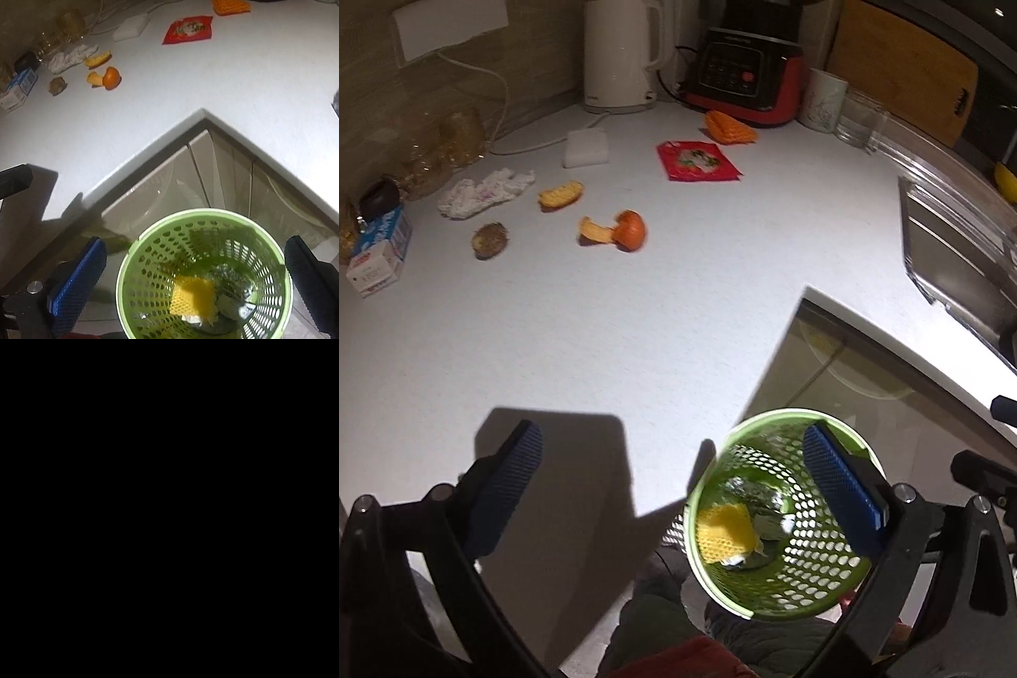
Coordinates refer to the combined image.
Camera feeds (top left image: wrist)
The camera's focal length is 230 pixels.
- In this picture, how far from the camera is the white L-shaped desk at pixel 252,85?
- 26.5 cm.
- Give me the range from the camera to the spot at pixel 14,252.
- 23.5 cm.
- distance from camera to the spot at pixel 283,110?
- 23.2 cm.
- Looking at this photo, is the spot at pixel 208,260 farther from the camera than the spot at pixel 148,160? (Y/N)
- Y.
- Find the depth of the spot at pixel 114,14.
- 61.3 cm.
